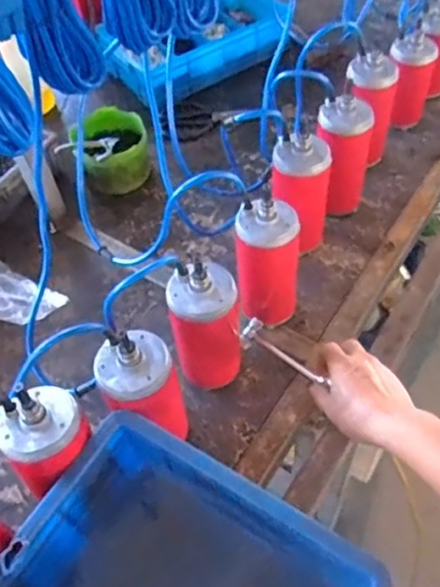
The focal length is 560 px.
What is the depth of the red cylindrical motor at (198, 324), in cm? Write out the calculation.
Opposite edges: (196, 259), (222, 387)
True size ≈ 15.4 cm
Size in the image = sqrt((222 - 196)^2 + (387 - 259)^2) = 131 px
Distance = focal length * true size / size in the image = 560 * 15.4 / 131 = 65.8 cm
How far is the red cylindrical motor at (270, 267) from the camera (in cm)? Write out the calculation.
Opposite edges: (266, 192), (266, 325)
True size ≈ 17.1 cm
Size in the image = 325 - 192 = 133 px
Distance = focal length * true size / size in the image = 560 * 17.1 / 133 = 72.0 cm
